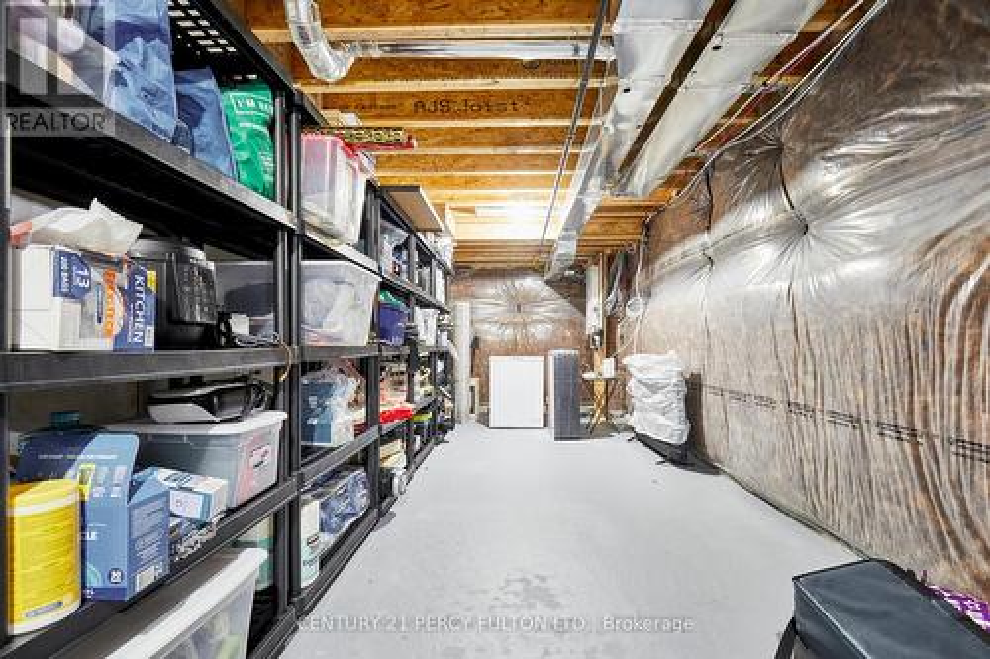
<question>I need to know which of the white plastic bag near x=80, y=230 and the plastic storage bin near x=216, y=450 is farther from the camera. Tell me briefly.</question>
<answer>Farther: the plastic storage bin</answer>
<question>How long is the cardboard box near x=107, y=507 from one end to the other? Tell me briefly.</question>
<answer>About 30.9 centimeters, I think.</answer>
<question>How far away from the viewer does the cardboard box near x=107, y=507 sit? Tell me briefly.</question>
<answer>Looks like 85.8 centimeters.</answer>
